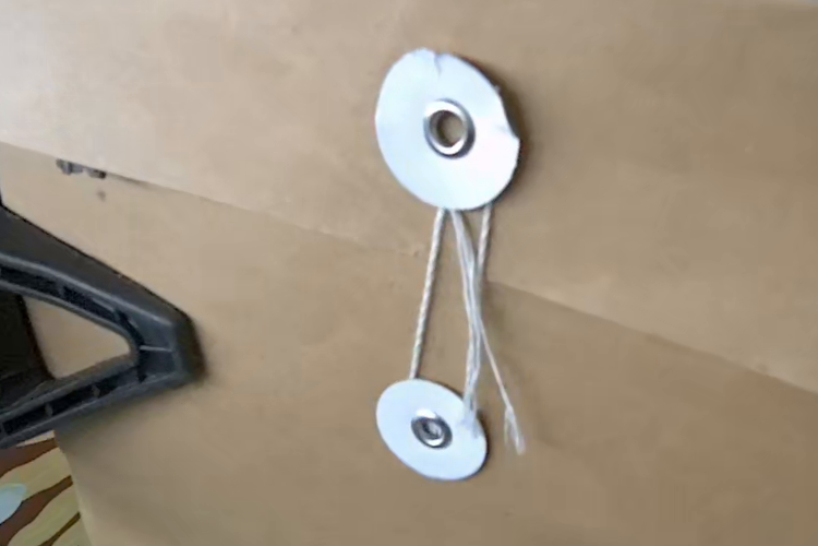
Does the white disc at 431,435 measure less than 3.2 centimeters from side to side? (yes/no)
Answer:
Yes.
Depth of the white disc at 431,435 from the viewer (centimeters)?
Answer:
13.9
